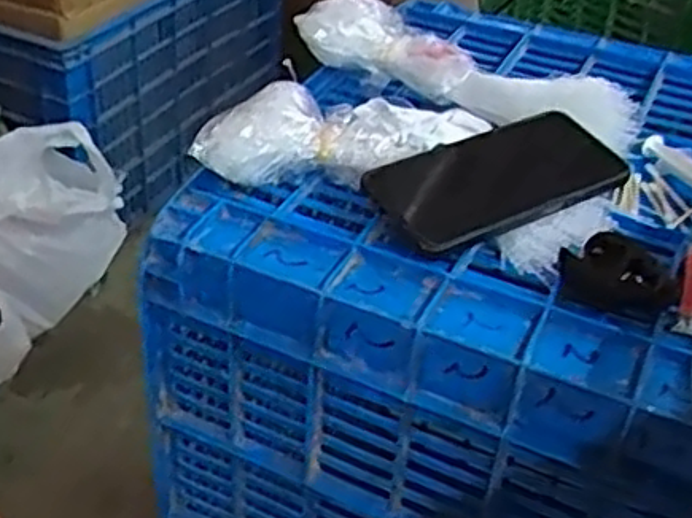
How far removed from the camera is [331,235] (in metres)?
0.561

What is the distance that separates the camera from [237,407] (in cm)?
61.3

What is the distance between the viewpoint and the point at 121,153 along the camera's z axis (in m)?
1.644

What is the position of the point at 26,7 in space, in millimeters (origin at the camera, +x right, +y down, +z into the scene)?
(-483, -381, 1420)

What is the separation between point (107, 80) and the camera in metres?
1.507

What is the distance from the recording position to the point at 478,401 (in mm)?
506

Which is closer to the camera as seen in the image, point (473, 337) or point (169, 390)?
point (473, 337)

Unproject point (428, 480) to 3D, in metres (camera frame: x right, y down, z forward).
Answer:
(0.051, 0.137, 0.567)

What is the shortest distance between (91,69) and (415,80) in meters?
0.907

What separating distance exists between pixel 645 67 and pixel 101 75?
3.172 feet

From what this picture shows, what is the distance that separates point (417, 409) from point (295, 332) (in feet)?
0.282

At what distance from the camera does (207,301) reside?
565 mm

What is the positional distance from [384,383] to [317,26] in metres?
0.290

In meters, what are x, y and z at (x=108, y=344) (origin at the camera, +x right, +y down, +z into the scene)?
(-0.394, 0.142, 1.554)

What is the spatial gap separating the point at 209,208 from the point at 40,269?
0.853 m

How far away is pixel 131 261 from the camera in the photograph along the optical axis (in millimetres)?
1724

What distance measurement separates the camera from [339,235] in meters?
0.560

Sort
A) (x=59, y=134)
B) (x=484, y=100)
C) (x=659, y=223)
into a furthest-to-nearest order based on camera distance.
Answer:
1. (x=59, y=134)
2. (x=484, y=100)
3. (x=659, y=223)

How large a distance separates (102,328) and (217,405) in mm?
1000

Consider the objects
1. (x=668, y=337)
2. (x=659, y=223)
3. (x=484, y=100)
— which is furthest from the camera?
(x=484, y=100)

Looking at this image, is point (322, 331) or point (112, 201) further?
point (112, 201)

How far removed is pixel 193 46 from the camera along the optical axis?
5.755ft

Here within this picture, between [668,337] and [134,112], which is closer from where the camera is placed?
[668,337]
